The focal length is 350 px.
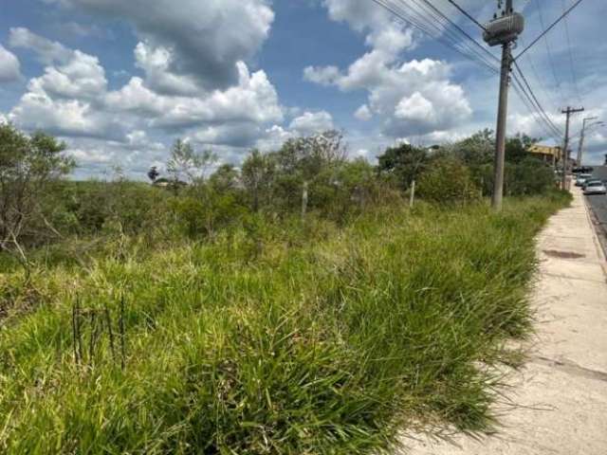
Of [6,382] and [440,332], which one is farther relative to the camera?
[440,332]

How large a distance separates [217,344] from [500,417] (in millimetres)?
1852

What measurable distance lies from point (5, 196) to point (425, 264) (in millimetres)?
10541

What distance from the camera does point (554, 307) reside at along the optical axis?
4.50 m

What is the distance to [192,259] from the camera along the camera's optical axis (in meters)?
4.89

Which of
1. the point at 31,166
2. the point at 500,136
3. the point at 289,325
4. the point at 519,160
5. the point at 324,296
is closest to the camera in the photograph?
the point at 289,325

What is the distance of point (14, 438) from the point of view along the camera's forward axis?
142 centimetres

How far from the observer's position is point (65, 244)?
6.37m

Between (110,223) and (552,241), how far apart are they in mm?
11915

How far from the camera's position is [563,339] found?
3.51 metres

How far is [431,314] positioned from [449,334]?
20 centimetres

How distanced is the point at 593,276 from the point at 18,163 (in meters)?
13.4

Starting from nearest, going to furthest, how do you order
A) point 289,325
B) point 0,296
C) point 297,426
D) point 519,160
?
1. point 297,426
2. point 289,325
3. point 0,296
4. point 519,160

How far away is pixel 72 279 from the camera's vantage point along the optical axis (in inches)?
161

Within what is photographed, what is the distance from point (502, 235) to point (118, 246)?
6248 mm

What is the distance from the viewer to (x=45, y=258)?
602 centimetres

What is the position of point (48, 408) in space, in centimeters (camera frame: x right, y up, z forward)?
(-113, -80, 155)

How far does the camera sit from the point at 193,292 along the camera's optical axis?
3.39m

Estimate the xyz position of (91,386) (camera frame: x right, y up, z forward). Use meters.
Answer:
(-1.06, -0.80, 1.75)

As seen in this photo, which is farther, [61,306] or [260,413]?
[61,306]

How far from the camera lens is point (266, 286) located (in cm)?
337

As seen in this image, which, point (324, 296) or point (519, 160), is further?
point (519, 160)

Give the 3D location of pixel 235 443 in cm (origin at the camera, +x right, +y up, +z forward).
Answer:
(-33, -106, 171)
